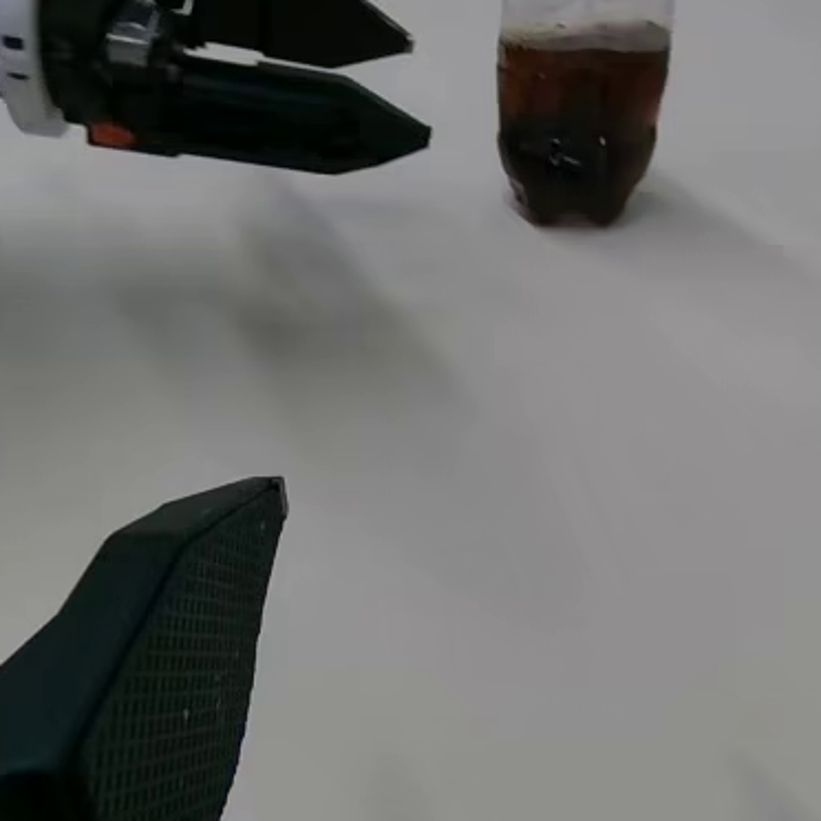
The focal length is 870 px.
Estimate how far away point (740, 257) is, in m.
0.357
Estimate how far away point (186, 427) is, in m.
0.281
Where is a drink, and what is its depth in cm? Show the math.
Location: (581, 96)
Opposite edges: (584, 29), (584, 219)
Size in pixels = 219 - 29 = 190 px
Actual size ~ 7.6 cm
Depth = focal length * actual size / size in pixels = 870 * 7.6 / 190 = 34.8 cm
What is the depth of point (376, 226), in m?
0.368
